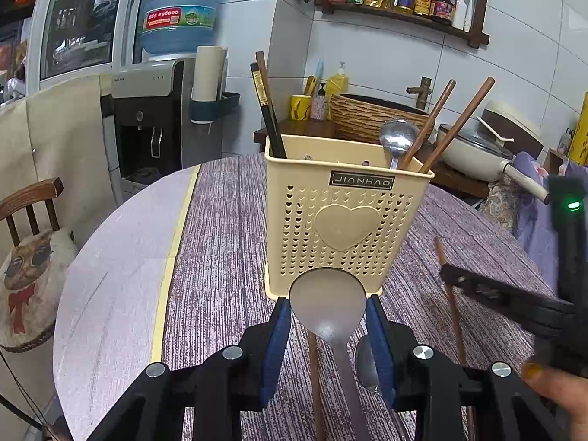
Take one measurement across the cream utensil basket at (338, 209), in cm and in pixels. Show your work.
True span ~ 13.1 cm
Opposite edges: (266, 217), (414, 217)
Apparent span = 414 - 266 = 148 px
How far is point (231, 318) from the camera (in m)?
0.240
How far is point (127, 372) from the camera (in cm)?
16.0
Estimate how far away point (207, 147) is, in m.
0.812
